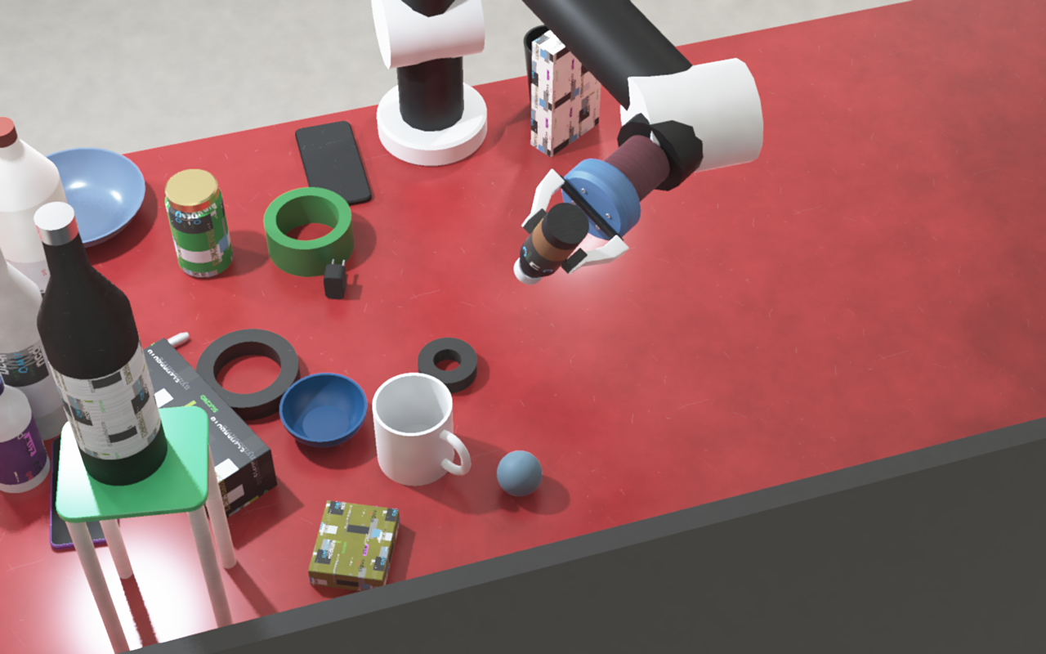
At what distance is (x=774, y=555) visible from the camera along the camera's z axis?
1349 mm

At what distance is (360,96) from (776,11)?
3.251 ft

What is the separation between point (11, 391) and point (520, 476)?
53.2 cm

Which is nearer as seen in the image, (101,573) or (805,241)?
(101,573)

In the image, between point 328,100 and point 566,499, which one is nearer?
point 566,499

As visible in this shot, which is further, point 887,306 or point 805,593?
point 887,306

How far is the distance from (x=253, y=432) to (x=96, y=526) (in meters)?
0.190

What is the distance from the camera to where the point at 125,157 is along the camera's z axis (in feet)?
6.573

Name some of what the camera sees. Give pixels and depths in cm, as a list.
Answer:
- phone (333,161): 205.2 cm
- jar (198,223): 185.5 cm

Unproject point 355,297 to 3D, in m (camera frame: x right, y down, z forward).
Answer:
(-0.198, -0.034, 1.911)

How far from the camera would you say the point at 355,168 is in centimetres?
204.3

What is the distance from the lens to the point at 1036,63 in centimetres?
220.0

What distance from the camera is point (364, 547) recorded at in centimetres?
165.1

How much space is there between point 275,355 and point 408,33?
1.356ft

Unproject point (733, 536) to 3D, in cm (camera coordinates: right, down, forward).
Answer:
(17.0, 17.0, 130.5)

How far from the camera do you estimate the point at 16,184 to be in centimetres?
166.5

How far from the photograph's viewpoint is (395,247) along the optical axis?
196.5 centimetres

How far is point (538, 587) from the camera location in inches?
50.12
